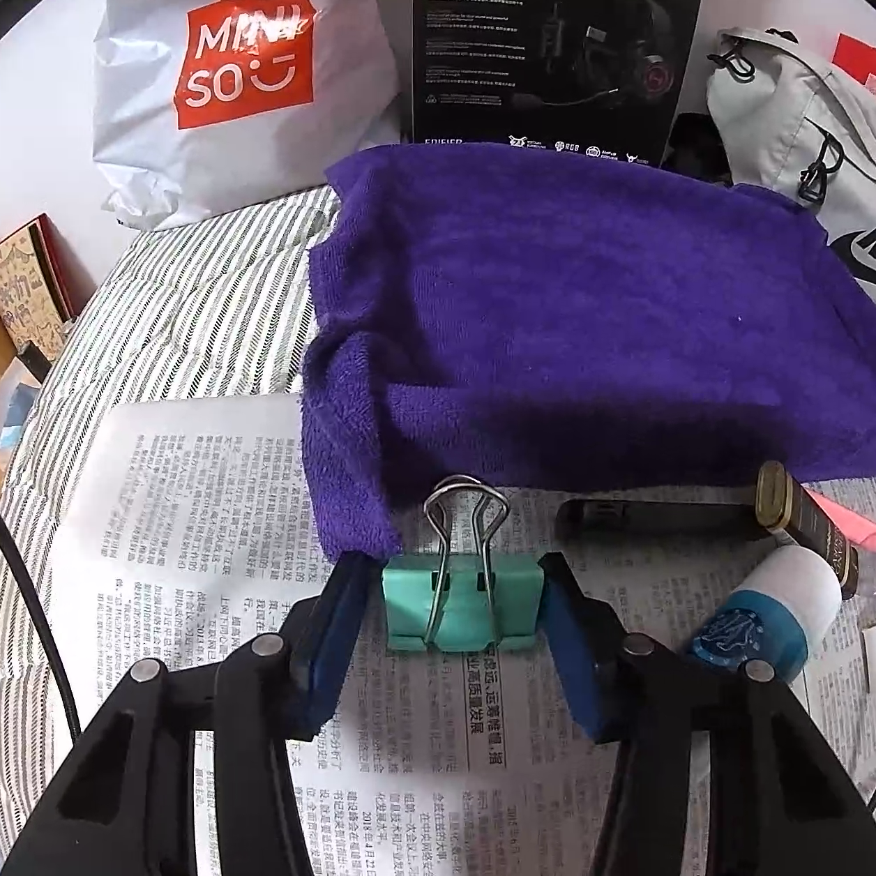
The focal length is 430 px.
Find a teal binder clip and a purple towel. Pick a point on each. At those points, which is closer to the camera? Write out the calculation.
Teal binder clip: at (452, 603), depth ≈ 10.4 cm
Purple towel: at (541, 320), depth ≈ 17.2 cm
Comparison: 10.4 < 17.2
Closer to the camera: teal binder clip
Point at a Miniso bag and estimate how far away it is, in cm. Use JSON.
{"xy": [243, 134], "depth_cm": 18.2}
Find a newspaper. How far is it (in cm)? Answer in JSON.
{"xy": [448, 764], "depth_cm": 9.5}
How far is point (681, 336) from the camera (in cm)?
17.2
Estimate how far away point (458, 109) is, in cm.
24.0
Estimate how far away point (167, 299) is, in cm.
19.4
